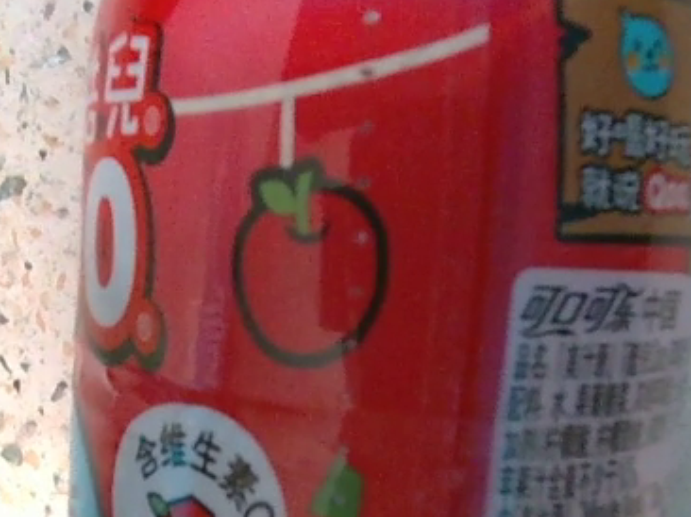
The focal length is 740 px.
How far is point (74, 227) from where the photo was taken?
0.117 meters

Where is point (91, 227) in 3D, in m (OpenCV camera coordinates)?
(-0.021, -0.003, 0.060)

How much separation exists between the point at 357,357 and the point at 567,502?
0.063ft

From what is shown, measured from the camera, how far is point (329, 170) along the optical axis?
0.051 meters

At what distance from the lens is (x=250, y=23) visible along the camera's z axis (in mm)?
53

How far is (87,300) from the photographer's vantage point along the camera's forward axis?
6.0cm

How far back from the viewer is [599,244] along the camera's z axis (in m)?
0.054

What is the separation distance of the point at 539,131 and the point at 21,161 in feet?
0.307

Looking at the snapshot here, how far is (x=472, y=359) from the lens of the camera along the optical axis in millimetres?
51

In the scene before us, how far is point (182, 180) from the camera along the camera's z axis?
0.177 feet

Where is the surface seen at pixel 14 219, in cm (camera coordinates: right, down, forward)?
(-5.4, -0.6, 11.9)

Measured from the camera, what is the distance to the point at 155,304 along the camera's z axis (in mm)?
55

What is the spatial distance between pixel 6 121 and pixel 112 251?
0.075 metres

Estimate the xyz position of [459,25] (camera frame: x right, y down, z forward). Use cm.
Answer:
(0.8, -1.6, 5.1)

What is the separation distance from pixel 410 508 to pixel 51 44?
0.324 feet

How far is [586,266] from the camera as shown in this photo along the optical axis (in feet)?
0.176

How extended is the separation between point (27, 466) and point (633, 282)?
0.103 m
